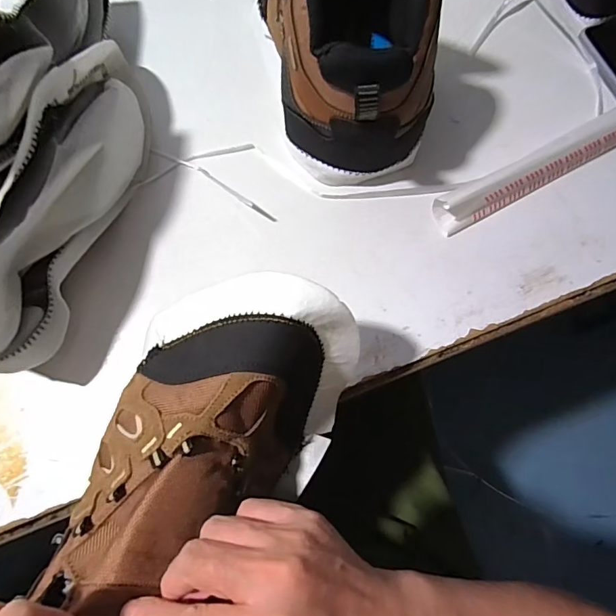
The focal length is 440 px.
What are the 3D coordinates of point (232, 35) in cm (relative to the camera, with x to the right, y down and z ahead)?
(-7.6, -27.7, 45.4)

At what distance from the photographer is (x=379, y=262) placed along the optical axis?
1.265 ft

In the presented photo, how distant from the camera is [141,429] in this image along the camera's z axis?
0.264 metres

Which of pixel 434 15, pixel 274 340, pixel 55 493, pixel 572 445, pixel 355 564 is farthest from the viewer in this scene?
pixel 572 445

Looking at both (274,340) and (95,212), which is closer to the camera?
(274,340)

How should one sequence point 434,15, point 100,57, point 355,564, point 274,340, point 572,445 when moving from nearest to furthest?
point 355,564 < point 274,340 < point 434,15 < point 100,57 < point 572,445

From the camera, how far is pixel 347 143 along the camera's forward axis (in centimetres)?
34.5

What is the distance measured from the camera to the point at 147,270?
38.6cm

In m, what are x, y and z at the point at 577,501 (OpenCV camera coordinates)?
(0.677, 0.486, 1.083)

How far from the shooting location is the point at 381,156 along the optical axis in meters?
0.367

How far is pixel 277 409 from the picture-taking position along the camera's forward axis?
0.289 meters

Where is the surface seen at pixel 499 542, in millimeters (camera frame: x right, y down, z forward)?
(446, 547, 1012)

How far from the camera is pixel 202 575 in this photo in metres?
0.195

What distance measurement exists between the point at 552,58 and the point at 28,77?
463 mm

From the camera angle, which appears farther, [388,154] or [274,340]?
[388,154]

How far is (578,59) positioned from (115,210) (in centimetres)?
47.1

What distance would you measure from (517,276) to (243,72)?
0.326 meters

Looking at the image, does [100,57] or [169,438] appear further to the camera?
[100,57]

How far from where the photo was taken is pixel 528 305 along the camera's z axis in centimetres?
37.2

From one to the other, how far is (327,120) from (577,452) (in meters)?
1.144

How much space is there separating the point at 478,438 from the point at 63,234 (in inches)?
39.27

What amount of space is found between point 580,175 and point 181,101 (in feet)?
1.262

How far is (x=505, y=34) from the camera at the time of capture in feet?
1.463
